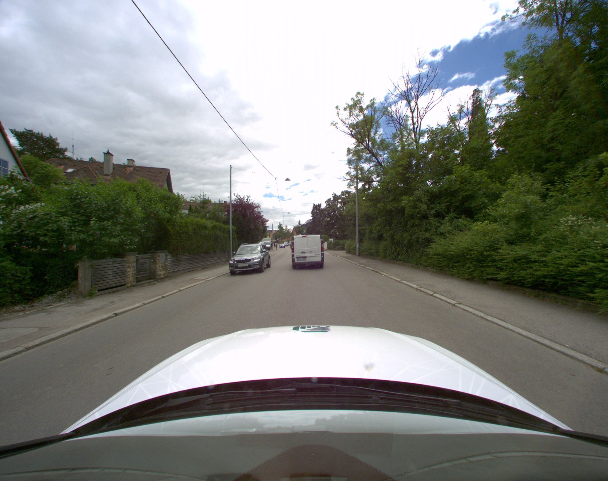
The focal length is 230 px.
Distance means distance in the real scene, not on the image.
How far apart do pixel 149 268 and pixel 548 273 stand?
512 inches

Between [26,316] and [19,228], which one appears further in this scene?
[19,228]

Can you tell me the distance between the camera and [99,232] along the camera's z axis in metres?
6.93

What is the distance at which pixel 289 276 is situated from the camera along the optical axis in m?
10.0

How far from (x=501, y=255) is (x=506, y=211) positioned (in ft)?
4.22

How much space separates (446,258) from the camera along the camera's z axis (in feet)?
29.4

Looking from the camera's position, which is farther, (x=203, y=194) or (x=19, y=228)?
(x=203, y=194)

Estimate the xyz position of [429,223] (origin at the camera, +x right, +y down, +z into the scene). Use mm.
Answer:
(5898, -775, 11030)

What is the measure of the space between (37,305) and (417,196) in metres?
14.2

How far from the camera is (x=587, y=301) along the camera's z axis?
4541 mm

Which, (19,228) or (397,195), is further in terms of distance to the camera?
(397,195)

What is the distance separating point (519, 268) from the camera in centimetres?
588

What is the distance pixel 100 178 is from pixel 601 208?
14976 mm

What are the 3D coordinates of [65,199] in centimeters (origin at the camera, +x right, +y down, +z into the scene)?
(-727, -116, 682)

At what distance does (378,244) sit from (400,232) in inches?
186

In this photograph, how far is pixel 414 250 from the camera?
12129 mm

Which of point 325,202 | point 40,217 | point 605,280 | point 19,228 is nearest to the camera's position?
point 605,280

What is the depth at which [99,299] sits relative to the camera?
21.1 feet

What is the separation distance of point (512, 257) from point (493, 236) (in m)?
1.06

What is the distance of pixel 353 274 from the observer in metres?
10.4

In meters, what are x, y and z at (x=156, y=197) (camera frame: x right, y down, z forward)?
(-6.89, -1.85, 10.29)

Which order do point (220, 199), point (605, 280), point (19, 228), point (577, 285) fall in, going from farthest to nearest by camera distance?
point (220, 199) → point (19, 228) → point (577, 285) → point (605, 280)

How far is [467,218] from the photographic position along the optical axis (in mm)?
11099
